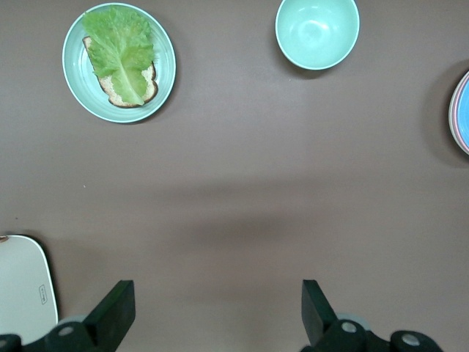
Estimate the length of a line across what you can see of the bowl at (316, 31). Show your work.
Real size: about 13.3 cm
Opposite edges: (276, 34), (357, 34)
Size in pixels = 357 - 276 = 81 px
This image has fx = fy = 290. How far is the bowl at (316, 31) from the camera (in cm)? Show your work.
Depth = focal length * real size / size in pixels = 290 * 13.3 / 81 = 47.6 cm
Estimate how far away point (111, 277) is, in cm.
59.5
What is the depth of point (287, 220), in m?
0.56
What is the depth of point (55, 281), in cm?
59.9
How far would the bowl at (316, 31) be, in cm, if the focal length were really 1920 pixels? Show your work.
Depth = focal length * real size / size in pixels = 1920 * 13.3 / 81 = 315.3 cm
